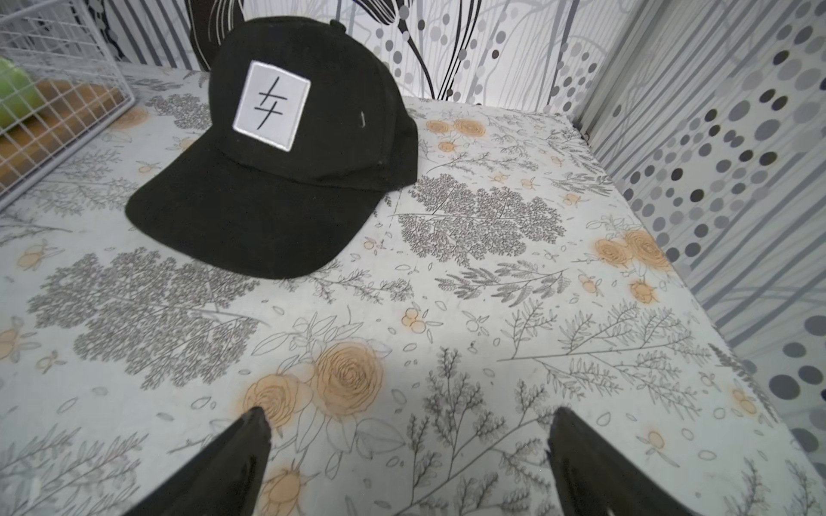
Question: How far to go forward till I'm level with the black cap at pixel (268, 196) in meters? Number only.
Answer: 0.145

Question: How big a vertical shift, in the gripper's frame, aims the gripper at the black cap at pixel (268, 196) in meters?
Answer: up 0.031

